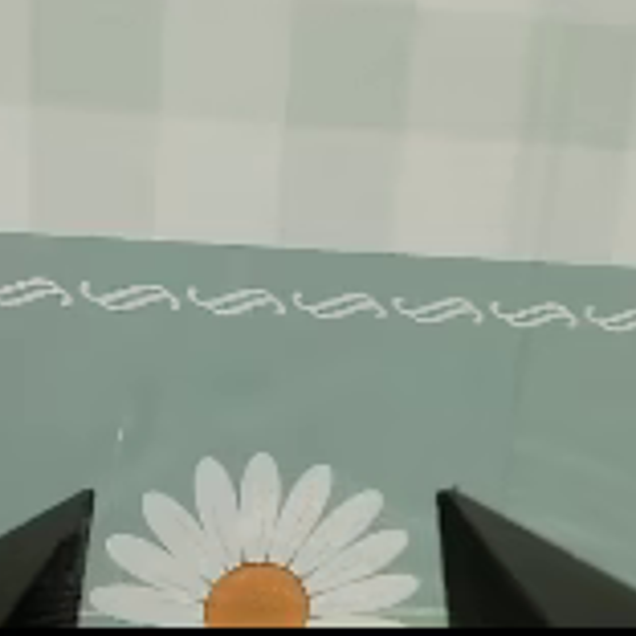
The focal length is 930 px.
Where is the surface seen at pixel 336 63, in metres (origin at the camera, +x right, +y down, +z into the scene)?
(0.006, -0.083, 0.308)

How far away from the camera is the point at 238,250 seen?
31.4cm

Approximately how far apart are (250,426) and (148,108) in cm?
11.4

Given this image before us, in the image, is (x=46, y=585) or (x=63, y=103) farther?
(x=63, y=103)

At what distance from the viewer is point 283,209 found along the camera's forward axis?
31.5 cm

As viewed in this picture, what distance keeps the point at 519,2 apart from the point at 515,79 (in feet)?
0.081

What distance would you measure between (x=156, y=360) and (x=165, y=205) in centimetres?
5.3

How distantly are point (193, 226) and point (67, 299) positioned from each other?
48 millimetres

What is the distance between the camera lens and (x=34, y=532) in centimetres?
16.4

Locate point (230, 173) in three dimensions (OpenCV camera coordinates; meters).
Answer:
(-0.029, -0.048, 0.308)

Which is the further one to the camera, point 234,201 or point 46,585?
point 234,201

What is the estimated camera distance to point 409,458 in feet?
1.128

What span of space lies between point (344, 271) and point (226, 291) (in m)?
0.041

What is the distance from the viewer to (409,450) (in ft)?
1.125

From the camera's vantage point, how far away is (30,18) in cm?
28.5

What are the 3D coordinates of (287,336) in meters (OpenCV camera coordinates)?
(-0.011, 0.006, 0.324)

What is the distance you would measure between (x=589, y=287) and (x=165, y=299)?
0.152 meters

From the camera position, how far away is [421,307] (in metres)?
0.332

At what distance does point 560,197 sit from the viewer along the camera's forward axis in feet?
1.097

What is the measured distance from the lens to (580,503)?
36.2 cm
